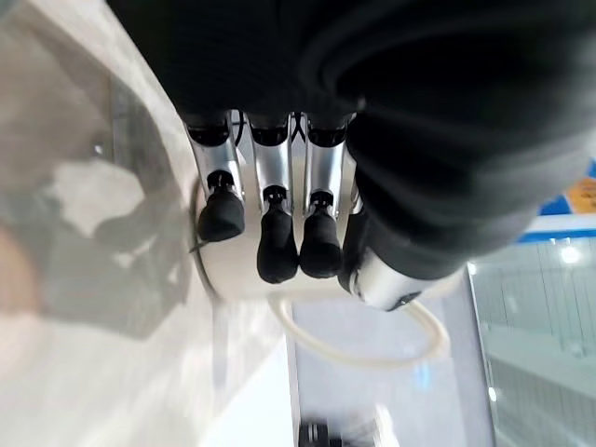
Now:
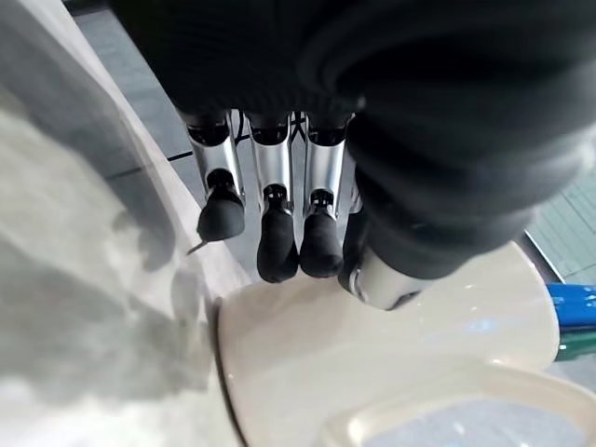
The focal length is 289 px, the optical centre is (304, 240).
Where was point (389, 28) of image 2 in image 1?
on the gripper
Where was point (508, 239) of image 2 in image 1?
on the gripper
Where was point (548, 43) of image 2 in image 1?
on the gripper
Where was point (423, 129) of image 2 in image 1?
on the gripper
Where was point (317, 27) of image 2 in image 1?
on the gripper
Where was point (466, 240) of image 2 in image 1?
on the gripper
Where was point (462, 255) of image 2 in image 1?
on the gripper
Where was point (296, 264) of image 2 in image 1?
on the gripper
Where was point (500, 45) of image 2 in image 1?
on the gripper
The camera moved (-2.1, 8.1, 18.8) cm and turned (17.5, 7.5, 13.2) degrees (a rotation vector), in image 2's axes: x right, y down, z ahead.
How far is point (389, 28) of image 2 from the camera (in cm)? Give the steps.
Same point in image 1: it moves with the camera, so can't triangulate
Depth ~ 4.7 cm
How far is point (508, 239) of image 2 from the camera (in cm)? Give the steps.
Same point in image 1: it moves with the camera, so can't triangulate
Depth ~ 7.1 cm
